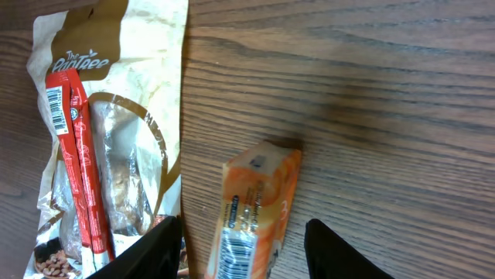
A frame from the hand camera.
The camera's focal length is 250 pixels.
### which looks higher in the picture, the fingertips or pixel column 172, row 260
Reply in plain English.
The fingertips are higher in the picture.

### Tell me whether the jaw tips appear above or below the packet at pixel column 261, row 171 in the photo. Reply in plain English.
In the photo, the jaw tips are below the packet at pixel column 261, row 171.

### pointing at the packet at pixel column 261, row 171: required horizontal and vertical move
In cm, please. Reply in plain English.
Approximately 0.7 cm right and 1.7 cm up.

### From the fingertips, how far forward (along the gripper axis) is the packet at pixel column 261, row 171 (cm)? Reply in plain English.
The packet at pixel column 261, row 171: 1.4 cm.

